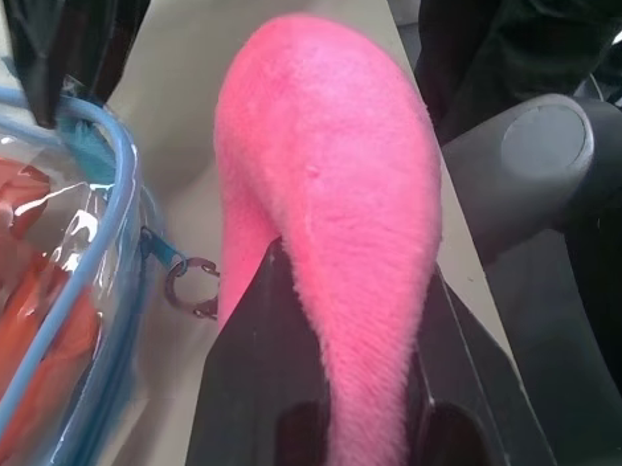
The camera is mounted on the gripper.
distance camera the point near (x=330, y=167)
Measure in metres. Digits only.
0.068
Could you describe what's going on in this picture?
A dark gripper is holding a fuzzy, bright pink piece of fabric above a pale surface. On the left is a clear bag with blue trim and orange-red contents, with a small metal clip beside it. Dark and grey shapes fill the right side.
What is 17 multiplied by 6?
17 multiplied by 6 is 102.
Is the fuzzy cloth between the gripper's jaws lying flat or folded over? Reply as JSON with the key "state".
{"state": "folded over"}
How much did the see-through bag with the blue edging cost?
I can't tell what the bag cost from a photo.
